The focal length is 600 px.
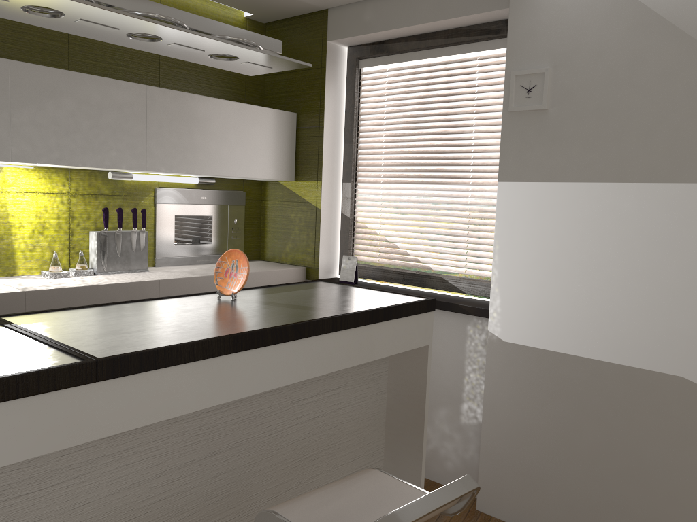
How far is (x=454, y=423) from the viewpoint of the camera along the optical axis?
3.23 meters

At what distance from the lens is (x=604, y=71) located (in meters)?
2.53

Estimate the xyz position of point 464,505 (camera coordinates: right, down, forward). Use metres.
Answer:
(0.30, 0.63, 1.56)

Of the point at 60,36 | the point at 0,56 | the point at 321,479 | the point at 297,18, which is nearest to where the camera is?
the point at 321,479

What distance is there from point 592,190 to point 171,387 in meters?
1.92

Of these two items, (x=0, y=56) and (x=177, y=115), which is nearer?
(x=0, y=56)

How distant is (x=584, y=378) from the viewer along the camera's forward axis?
2.65m

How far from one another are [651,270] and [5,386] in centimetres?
229

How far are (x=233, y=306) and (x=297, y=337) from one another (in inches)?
14.4

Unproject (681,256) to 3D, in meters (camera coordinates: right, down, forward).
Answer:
(1.31, -0.02, 2.38)

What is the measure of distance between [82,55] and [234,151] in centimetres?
91

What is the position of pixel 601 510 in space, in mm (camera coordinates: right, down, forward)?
(1104, 1089, 2635)

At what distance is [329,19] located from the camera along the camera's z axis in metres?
3.65

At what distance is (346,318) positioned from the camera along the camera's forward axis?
209 cm

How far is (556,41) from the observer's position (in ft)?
8.71

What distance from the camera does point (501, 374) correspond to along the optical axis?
2909 millimetres

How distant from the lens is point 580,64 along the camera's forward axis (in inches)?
102

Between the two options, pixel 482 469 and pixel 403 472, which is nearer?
pixel 403 472

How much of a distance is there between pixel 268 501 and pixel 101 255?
1.65 metres

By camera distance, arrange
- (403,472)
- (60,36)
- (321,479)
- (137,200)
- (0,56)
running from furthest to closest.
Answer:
(137,200), (60,36), (0,56), (403,472), (321,479)

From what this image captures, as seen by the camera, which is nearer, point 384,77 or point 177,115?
point 177,115

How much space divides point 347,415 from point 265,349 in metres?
0.80

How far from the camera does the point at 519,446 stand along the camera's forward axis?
2869mm
